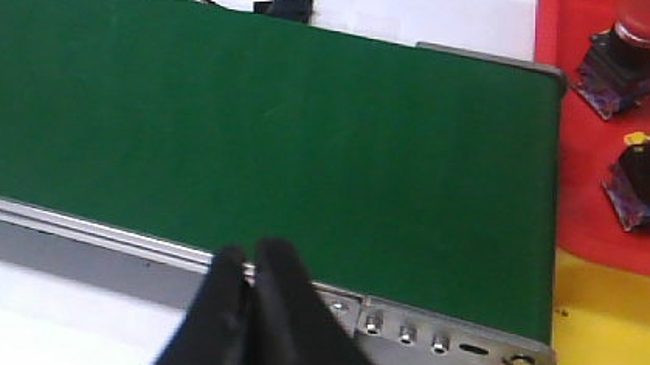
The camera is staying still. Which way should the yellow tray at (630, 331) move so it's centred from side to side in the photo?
Left.
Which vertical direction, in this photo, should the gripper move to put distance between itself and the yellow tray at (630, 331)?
Up.
